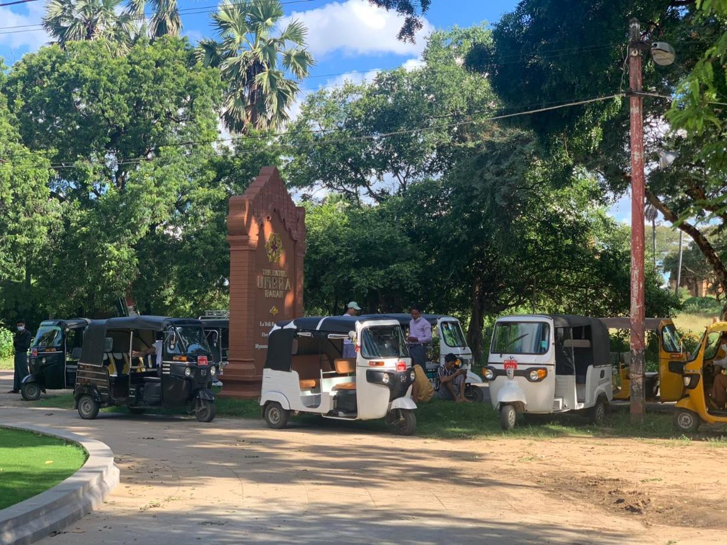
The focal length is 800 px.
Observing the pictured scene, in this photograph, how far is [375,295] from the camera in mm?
31344

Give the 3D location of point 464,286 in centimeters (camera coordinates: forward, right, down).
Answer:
(3231, 410, 55)

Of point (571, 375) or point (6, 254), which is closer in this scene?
point (571, 375)

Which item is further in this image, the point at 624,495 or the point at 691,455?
the point at 691,455

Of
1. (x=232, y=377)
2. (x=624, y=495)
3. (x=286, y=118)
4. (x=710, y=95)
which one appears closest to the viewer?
(x=710, y=95)

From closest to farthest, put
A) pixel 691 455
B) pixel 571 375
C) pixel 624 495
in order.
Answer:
1. pixel 624 495
2. pixel 691 455
3. pixel 571 375

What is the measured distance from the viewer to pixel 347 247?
29.3 m

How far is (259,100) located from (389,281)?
14.9 meters

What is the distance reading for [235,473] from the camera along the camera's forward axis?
406 inches

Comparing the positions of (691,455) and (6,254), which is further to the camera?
(6,254)

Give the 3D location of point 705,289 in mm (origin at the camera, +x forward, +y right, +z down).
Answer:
(67250, 28755, 1451)

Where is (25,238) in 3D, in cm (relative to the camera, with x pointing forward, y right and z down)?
(3114, -1315, -131)

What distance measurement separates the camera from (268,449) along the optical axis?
12.6 m

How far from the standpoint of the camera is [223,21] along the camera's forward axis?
38.8m

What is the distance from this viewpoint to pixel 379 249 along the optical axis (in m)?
29.2

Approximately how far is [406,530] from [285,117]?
113 ft

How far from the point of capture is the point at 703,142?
1509cm

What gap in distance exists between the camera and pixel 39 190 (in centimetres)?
3169

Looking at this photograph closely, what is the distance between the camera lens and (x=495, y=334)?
15.1m

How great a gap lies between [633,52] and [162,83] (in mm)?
22852

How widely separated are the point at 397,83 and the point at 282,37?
20.3 ft

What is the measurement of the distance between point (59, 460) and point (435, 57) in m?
33.1

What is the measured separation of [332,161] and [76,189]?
11755 mm
